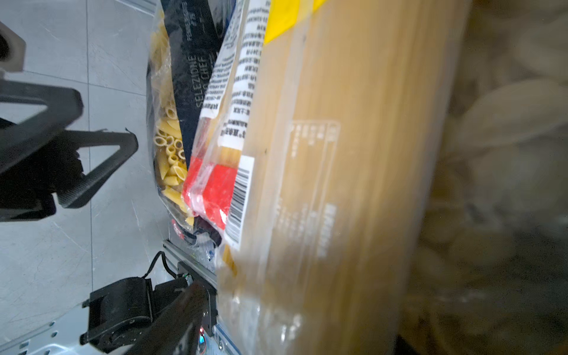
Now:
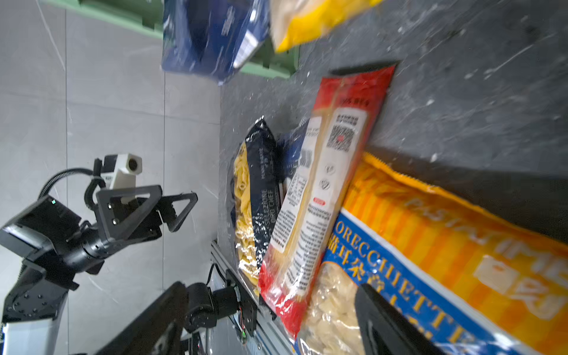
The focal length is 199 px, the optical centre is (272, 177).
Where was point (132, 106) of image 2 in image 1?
[39, 67]
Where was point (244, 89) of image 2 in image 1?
hidden
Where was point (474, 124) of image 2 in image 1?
out of view
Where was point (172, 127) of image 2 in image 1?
[100, 98]
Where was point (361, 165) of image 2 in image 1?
out of view
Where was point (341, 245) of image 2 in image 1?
hidden
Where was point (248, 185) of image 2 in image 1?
[168, 60]
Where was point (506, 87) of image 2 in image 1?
out of view
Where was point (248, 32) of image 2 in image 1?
out of view
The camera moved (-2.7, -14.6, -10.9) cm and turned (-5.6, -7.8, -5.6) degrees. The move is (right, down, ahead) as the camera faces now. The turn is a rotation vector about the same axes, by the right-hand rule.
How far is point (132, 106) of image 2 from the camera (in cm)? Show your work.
In image 1: (39, 67)
Lens distortion: small
Corrected for the turn = (39, 67) rotated by (5.6, 7.8, 5.6) degrees = (95, 37)
Disparity in y = 37 − 106 = -69 px
Pixels from centre = 37 − 177 = -140 px
Depth = (focal length × move down − pixels from centre × move ahead) ÷ disparity = (199 × (-14.6) − (-140) × (-10.9)) ÷ (-69) = (-2905.4 − 1526) ÷ (-69) = -4431.4 ÷ (-69) = 64.2 cm
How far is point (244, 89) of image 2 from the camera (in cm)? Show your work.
In image 1: hidden, so can't triangulate
Depth ≈ 52.5 cm
